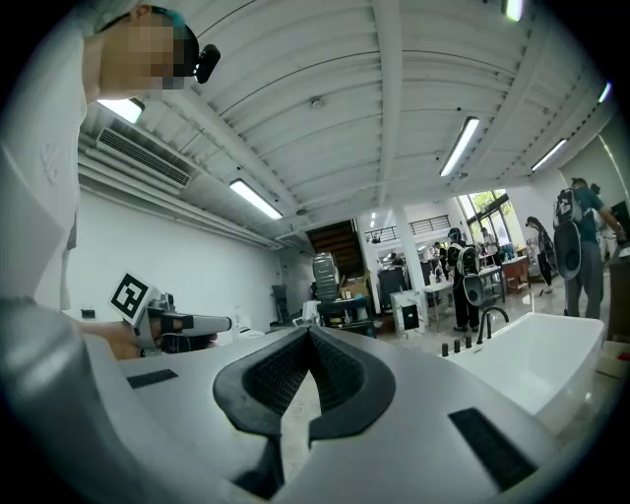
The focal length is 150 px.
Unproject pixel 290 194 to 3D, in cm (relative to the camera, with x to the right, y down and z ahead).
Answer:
(-37.7, -103.9, 253.5)

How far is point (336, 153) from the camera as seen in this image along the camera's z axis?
1823 millimetres

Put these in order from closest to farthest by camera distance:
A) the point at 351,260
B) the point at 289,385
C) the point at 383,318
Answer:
the point at 289,385
the point at 383,318
the point at 351,260

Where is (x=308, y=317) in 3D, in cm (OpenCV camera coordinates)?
(-7.3, 136.3, 299.3)

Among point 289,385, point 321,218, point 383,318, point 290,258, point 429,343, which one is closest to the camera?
point 289,385

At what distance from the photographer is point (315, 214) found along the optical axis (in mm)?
3405

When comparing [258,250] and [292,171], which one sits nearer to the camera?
[292,171]

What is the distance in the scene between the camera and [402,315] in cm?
224.9

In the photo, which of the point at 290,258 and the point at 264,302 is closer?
the point at 264,302

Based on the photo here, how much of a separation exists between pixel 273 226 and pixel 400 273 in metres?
3.195

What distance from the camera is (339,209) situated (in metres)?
3.277

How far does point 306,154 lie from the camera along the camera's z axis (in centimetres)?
178.0

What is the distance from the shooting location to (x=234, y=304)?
2.757 metres

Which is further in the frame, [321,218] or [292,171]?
[321,218]

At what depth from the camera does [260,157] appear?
1704mm

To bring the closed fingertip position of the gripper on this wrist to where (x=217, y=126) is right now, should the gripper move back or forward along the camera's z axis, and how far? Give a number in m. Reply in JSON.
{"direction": "forward", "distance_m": 0.908}

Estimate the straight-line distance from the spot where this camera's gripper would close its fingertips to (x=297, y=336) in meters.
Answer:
0.013

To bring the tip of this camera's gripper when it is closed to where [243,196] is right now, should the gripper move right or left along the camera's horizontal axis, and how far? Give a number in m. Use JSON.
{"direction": "left", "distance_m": 0.930}

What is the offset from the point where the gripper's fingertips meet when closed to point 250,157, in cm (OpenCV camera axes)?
(-72.2, -117.8, 141.5)

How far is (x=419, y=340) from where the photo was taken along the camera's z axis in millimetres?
1914

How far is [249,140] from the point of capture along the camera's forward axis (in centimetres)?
141.1

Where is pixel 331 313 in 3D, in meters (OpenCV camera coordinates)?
(0.415, 1.316, 3.082)

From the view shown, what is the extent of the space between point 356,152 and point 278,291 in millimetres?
3776

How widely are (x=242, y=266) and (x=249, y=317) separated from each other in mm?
1168

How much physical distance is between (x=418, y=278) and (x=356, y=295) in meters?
1.326

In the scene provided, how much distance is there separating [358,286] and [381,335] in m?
1.102

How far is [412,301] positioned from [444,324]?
32.40 inches
